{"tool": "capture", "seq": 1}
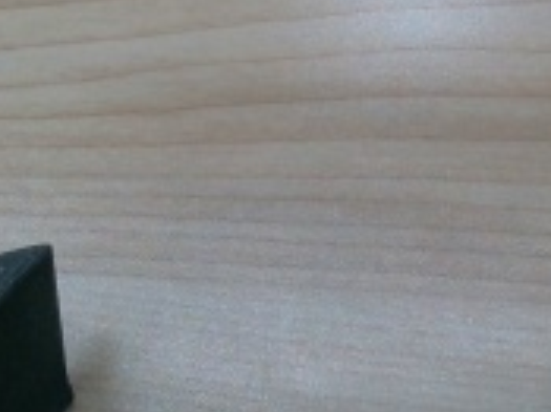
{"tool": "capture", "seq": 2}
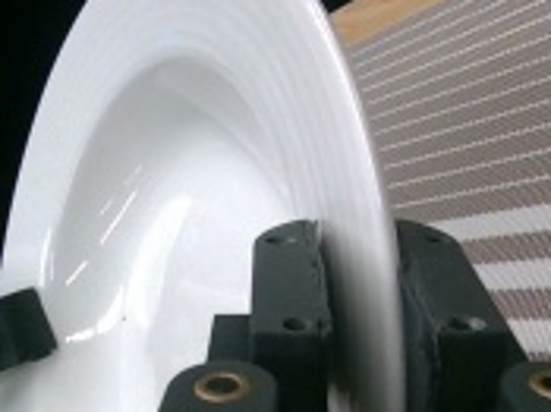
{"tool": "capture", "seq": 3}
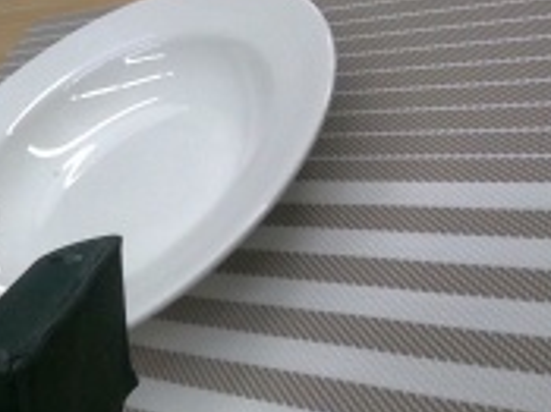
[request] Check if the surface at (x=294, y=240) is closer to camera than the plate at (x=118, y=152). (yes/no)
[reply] Yes.
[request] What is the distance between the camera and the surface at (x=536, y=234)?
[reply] 20.9 centimeters.
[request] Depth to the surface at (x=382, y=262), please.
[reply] 22.7 centimeters.
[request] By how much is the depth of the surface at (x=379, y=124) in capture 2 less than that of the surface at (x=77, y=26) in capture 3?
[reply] 10.1 centimeters.
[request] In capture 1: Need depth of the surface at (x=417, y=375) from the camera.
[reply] 10.0 centimeters.
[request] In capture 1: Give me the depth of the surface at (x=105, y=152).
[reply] 12.2 centimeters.
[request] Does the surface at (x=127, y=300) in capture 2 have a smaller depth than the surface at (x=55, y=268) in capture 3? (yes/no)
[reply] No.
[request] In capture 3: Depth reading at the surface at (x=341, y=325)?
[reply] 21.7 centimeters.
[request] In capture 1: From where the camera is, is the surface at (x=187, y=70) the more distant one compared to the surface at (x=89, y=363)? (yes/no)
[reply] Yes.
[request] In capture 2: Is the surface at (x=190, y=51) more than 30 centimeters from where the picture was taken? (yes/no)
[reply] No.
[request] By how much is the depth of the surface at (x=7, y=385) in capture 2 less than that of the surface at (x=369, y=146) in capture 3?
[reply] 3.9 centimeters.
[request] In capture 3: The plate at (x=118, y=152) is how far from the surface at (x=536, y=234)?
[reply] 20.1 centimeters.
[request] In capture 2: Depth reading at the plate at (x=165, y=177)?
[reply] 20.5 centimeters.
